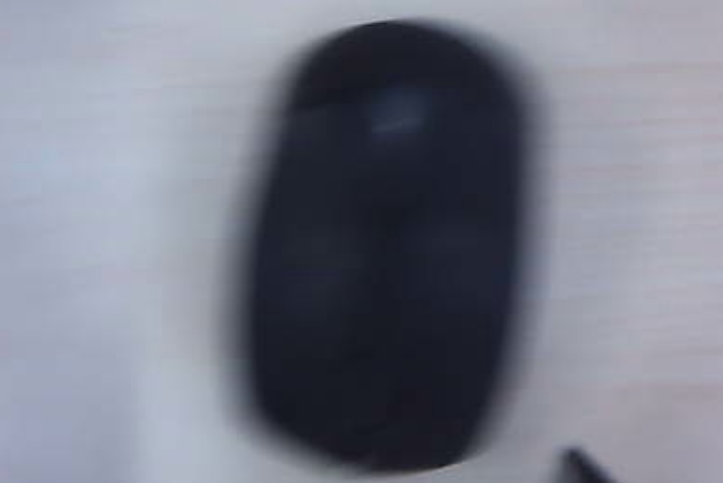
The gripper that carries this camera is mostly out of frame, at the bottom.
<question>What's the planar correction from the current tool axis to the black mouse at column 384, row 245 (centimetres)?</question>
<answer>right: 2.6 cm, then down: 3.0 cm</answer>
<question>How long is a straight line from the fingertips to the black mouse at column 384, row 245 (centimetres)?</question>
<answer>8.5 cm</answer>
